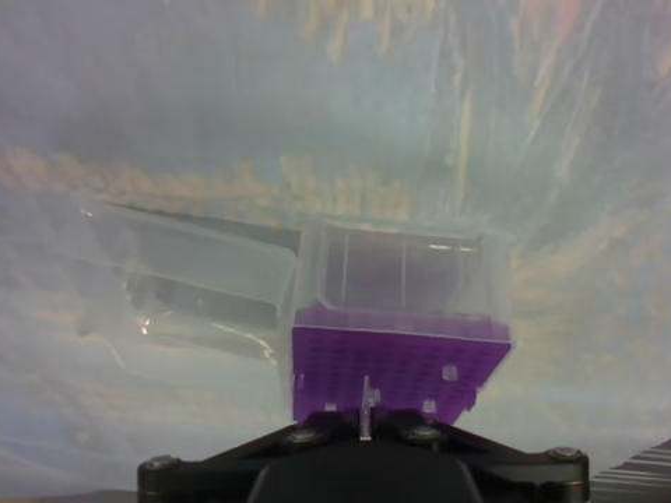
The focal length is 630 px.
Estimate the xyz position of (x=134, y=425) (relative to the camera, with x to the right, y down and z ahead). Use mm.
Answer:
(-159, 138, 516)

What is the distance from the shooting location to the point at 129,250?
0.27 m

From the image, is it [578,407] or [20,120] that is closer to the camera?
[20,120]

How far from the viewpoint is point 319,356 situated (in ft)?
0.80

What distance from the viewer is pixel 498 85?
17.6cm

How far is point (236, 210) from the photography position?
0.24 metres

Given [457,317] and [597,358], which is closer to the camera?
[457,317]

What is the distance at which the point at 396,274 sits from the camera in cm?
23.5

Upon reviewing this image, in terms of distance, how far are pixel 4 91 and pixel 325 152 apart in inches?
3.78

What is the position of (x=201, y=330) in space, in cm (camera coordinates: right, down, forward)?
(-7.0, 4.2, 33.9)

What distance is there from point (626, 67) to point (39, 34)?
15.7cm

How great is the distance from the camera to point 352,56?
0.17 m

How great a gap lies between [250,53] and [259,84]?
11 mm

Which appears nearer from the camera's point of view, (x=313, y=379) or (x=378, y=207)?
(x=378, y=207)

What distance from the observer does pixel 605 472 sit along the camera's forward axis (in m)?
0.60

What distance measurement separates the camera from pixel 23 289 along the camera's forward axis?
30.9 centimetres

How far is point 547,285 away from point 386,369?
0.275 feet
